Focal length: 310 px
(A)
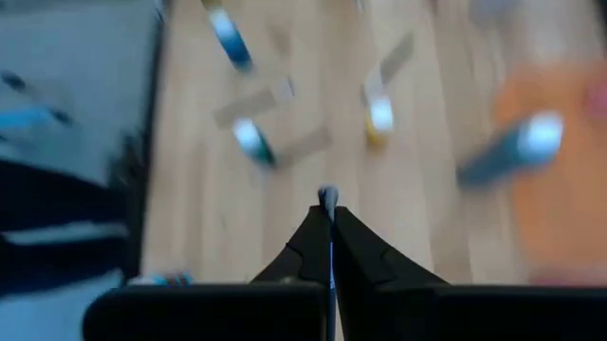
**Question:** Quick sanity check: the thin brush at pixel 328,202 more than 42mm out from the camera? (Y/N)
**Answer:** Y

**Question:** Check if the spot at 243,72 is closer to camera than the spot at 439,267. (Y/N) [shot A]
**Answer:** N

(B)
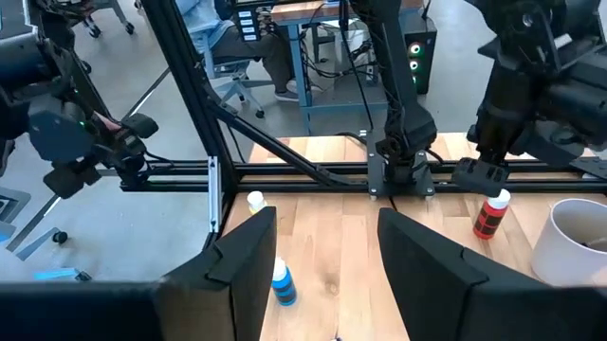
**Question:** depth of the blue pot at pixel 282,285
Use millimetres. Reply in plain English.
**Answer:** It's 447mm away.

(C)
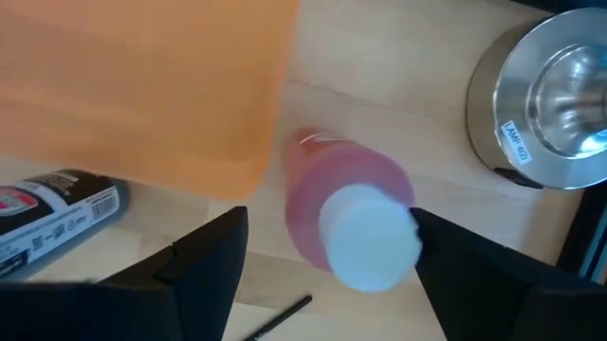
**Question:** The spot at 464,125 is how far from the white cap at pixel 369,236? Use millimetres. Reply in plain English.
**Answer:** Approximately 207mm.

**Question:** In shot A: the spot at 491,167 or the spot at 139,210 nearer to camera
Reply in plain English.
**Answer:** That's the spot at 491,167.

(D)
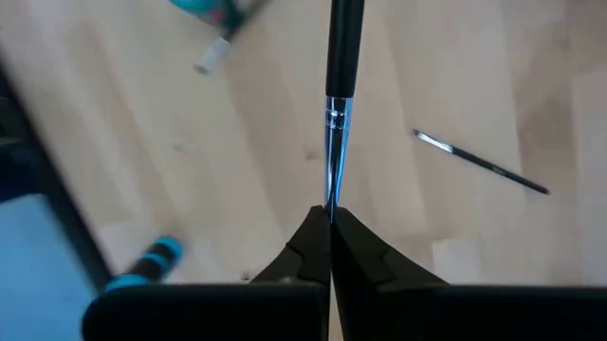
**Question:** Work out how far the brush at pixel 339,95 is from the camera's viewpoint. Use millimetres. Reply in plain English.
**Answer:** Around 86mm.

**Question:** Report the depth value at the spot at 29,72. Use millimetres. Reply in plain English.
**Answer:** 274mm, roughly.

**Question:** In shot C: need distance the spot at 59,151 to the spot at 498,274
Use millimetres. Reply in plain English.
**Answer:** Around 283mm, point to point.

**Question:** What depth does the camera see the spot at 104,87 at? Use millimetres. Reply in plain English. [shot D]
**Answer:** Around 275mm.

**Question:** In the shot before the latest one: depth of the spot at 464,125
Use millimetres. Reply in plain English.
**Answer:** I'd say 250mm.

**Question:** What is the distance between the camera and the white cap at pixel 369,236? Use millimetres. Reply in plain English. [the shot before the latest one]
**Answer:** 86mm or so.

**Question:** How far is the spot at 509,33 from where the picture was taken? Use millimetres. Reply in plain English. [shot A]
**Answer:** 484mm.

